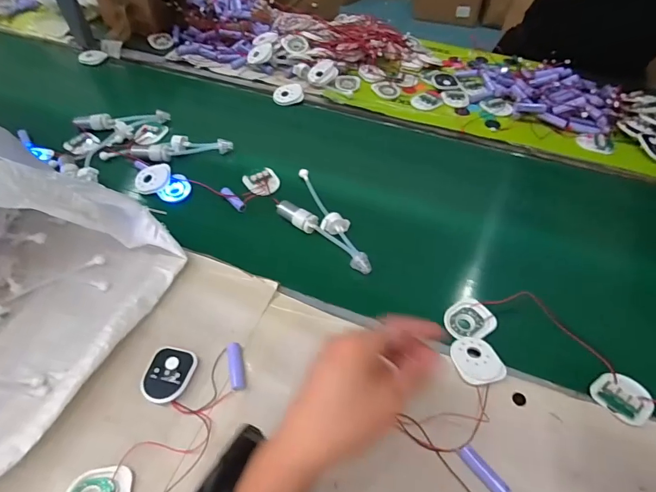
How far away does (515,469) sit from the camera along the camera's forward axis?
1.210 feet

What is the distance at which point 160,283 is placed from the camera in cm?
47.9

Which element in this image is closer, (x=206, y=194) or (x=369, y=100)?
(x=206, y=194)

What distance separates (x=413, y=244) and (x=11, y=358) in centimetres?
57.8

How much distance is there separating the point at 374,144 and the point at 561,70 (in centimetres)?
40.7

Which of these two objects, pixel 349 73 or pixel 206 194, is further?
pixel 349 73

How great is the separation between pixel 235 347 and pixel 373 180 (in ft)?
1.305

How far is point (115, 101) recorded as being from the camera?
3.514 ft

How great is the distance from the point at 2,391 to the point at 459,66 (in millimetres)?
948

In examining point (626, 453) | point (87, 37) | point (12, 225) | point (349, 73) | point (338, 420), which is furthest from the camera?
point (87, 37)

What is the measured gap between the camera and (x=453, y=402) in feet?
1.338

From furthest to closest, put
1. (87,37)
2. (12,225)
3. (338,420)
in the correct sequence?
(87,37) > (12,225) > (338,420)

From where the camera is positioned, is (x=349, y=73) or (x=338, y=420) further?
(x=349, y=73)

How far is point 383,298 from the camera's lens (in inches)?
27.45

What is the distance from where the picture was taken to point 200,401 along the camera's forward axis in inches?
16.30

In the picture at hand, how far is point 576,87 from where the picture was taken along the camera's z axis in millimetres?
740

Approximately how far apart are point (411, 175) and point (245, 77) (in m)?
0.421

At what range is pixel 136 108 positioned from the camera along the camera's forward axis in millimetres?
1094

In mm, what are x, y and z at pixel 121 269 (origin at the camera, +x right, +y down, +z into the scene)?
(-264, 30, 516)

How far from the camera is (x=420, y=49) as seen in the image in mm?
897

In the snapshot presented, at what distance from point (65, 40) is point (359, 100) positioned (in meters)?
0.767

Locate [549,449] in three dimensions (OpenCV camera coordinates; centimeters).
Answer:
(20.6, 19.0, 37.5)

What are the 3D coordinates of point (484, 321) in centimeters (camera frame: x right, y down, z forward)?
(18.4, 9.0, 47.6)
